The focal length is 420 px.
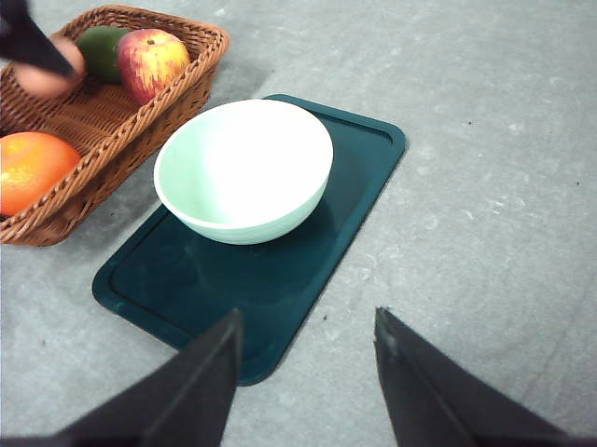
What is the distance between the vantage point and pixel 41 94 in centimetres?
35.0

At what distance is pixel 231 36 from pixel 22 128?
0.262 meters

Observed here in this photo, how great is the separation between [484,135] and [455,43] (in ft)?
0.506

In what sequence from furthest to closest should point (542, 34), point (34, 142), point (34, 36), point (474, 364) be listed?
1. point (542, 34)
2. point (34, 142)
3. point (34, 36)
4. point (474, 364)

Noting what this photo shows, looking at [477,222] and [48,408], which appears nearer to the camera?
[48,408]

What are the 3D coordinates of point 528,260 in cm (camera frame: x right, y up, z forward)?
(16.4, -2.8, 31.4)

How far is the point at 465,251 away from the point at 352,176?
0.115 metres

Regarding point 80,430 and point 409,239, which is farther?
point 409,239

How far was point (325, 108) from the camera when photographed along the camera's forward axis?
42.7cm

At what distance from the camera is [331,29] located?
20.77 inches

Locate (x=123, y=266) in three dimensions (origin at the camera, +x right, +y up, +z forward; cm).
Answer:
(-14.6, -3.5, 33.8)

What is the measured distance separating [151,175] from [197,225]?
0.148 m

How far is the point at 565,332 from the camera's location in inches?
11.01

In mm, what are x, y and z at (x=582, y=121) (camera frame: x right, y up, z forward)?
(256, 94, 393)

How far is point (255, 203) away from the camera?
0.358 m

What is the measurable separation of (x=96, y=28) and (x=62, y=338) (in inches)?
12.63

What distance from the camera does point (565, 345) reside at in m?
0.275

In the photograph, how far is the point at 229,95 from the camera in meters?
0.467

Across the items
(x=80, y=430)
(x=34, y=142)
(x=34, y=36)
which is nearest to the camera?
(x=80, y=430)

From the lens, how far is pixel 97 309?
1.056 feet

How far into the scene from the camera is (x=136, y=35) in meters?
0.405

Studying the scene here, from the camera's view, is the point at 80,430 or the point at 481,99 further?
the point at 481,99

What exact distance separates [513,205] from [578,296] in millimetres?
85
